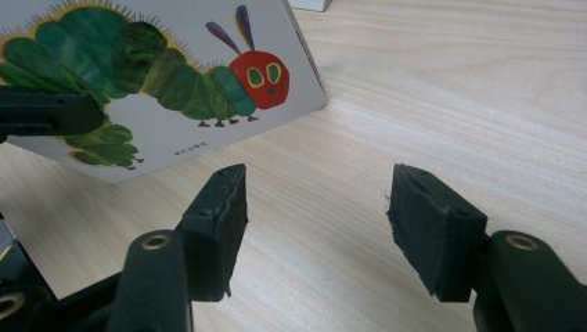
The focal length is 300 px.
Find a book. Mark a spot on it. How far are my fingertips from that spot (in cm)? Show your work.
Where the fingertips would meet: pixel (316, 183), depth ≈ 11.2 cm
Book: pixel (194, 69), depth ≈ 15.2 cm
Forward = object depth - fingertip depth = 15.2 - 11.2 = 4.0 cm
Right of the fingertips ≈ -5.9 cm
Down from the fingertips ≈ -5.5 cm
Distance = √(forward² + right² + down²) = √(4.0² + (-5.9)² + (-5.5)²) = 9.0 cm
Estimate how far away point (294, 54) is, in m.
0.15
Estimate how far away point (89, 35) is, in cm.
12.8
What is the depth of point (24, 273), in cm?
23.5
